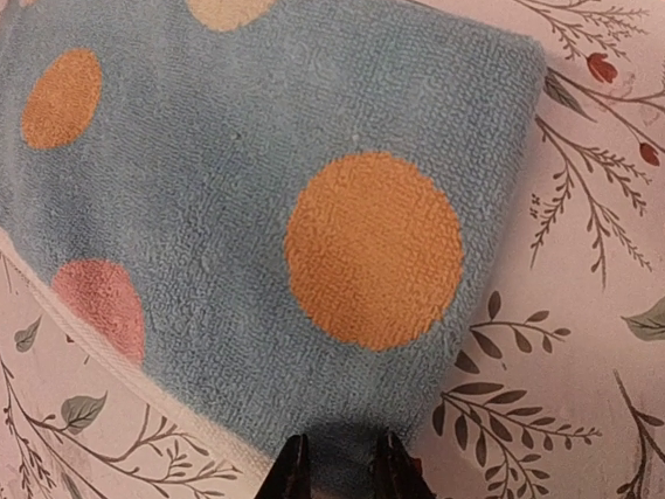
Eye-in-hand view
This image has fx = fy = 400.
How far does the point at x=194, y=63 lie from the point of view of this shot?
Approx. 0.108 meters

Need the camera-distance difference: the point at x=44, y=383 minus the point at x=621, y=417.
Approx. 0.046 meters

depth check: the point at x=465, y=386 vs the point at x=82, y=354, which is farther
The point at x=82, y=354

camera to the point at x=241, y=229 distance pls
Approx. 0.103 meters

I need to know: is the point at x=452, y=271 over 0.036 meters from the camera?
Yes

